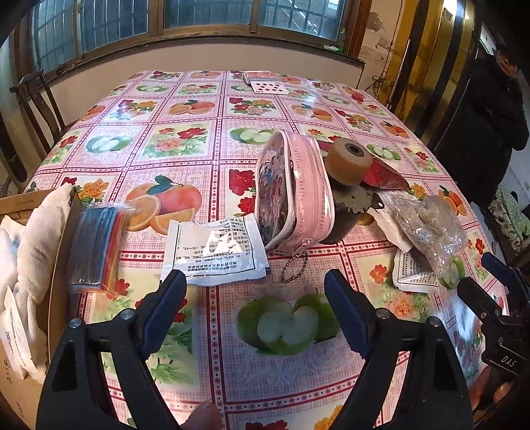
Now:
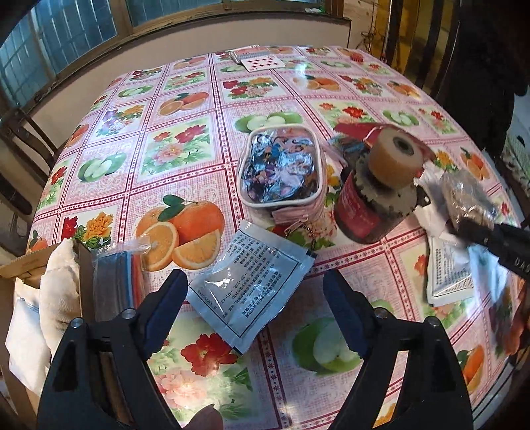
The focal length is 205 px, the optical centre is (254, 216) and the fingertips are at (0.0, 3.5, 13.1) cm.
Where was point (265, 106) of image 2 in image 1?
[260, 122]
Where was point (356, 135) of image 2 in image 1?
[325, 148]
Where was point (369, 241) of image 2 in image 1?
[326, 241]
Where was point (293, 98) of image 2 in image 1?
[287, 121]
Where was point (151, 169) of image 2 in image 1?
[151, 154]
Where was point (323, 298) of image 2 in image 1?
[273, 280]
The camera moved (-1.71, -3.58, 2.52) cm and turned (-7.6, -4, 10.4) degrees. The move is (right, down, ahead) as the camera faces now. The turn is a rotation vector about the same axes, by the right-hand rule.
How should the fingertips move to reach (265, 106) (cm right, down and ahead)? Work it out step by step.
In image 1: (260, 122)
Lens distortion: too large to triangulate
Estimated depth ≈ 26.2 cm
Right of the camera ≈ 1.5 cm
Down from the camera ≈ -15.9 cm
Offset = (right, down, depth) - fingertips = (1.5, -15.9, 26.2) - (0.0, 3.5, 13.1) = (1.5, -19.4, 13.1) cm
Is that point where the fingertips would close? no
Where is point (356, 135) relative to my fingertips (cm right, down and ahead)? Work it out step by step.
In image 1: (325, 148)
Lens distortion: too large to triangulate
Estimated depth ≈ 14.5 cm
Right of the camera ≈ 8.4 cm
Down from the camera ≈ -6.8 cm
Offset = (right, down, depth) - fingertips = (8.4, -6.8, 14.5) - (0.0, 3.5, 13.1) = (8.4, -10.3, 1.4) cm
Is that point where the fingertips would close? no
